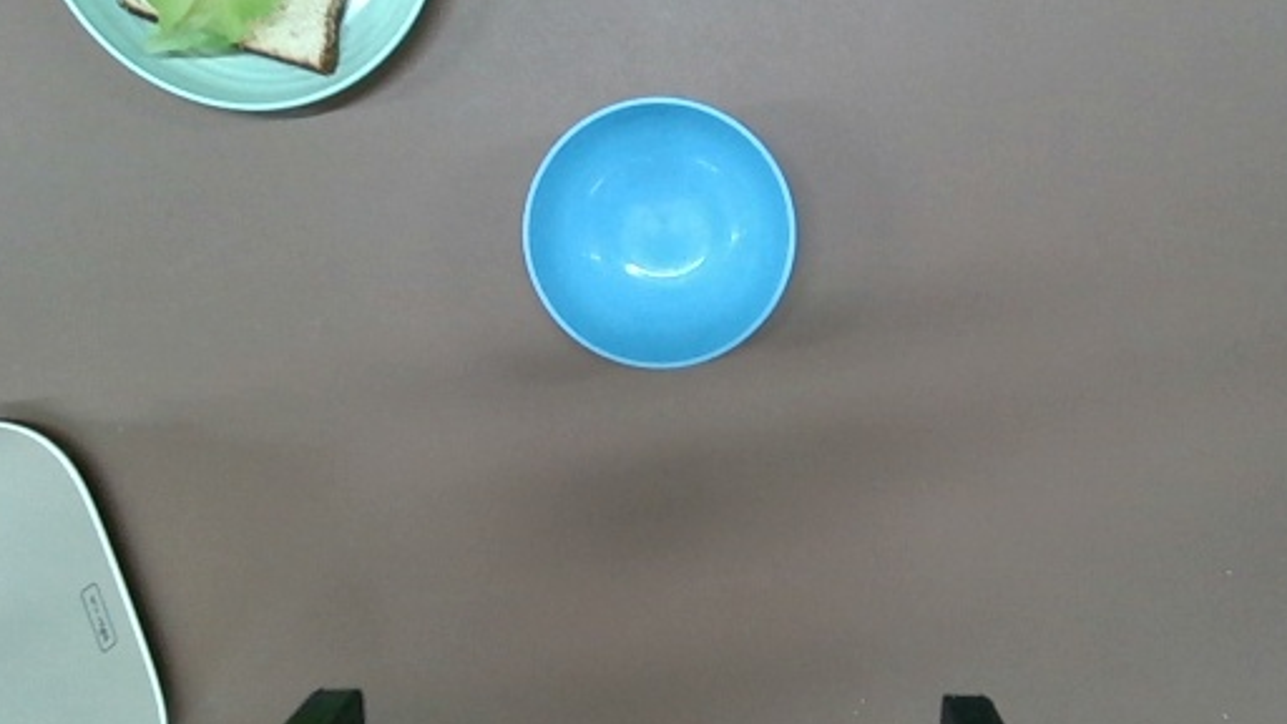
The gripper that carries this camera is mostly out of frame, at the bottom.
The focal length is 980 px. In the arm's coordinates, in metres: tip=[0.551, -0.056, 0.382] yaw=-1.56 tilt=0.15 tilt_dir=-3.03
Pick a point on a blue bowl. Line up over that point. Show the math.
Blue bowl: pixel (657, 224)
Where the gripper would land: (689, 301)
Error right in the image ≈ -0.016 m
Error up in the image ≈ 0.040 m
Image right, in the arm's axes = (cos(yaw), sin(yaw)) = (cos(-1.56), sin(-1.56)) = (0.011, -1.000)
Image up, in the arm's axes = (-sin(yaw), cos(yaw)) = (1.000, 0.011)
Move = error right × image right + error up × image up = -0.016 × (0.011, -1.000) + 0.040 × (1.000, 0.011) = (0.040, 0.016) m
Target = tip + move = (0.551, -0.056) + (0.040, 0.016) = (0.591, -0.040) m
Distance to move = √(0.040² + 0.016²) = 0.043 m
Lined up to begin with (within 0.02 m)? 0.043 ≥ 0.02, so no
